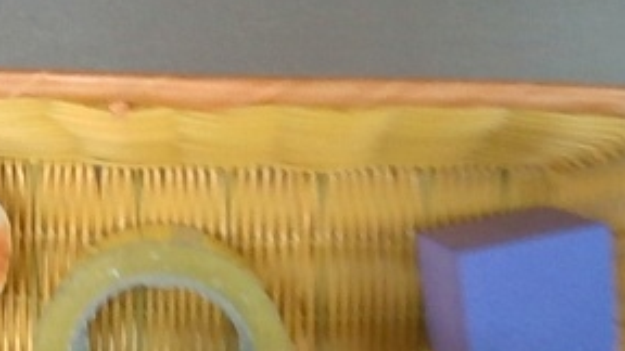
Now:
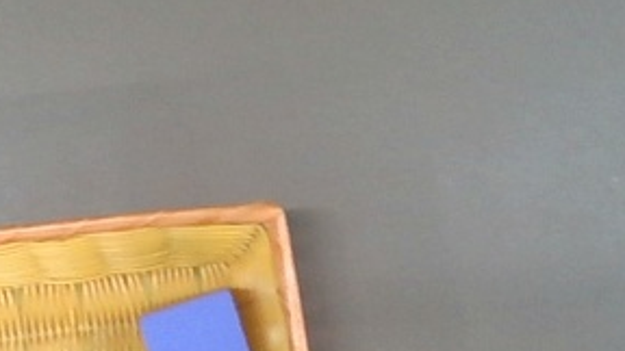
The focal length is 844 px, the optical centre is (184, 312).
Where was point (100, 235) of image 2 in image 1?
[411, 109]
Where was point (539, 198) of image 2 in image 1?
out of view
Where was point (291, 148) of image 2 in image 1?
out of view
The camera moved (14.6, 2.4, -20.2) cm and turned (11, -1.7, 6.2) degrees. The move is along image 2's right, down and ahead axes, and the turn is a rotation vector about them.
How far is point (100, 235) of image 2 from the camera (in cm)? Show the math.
Match in image 1: (411, 109)
Lens distortion: small
Corrected for the turn = (411, 109) rotated by (-11, 1.7, -6.2) degrees = (417, 250)
Disparity in x = 417 − 100 = 317 px
Pixels from centre = 417 − 184 = 233 px
Depth = (focal length × move right − pixels from centre × move ahead) / disparity = (844 × 14.6 − 233 × (-20.2)) / 317 = (12322.4 − (-4706.6)) / 317 = 17029 / 317 = 53.7 cm
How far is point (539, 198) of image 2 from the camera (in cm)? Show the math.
Match in image 1: out of view, so can't triangulate
Depth by eye ≈ 58.6 cm
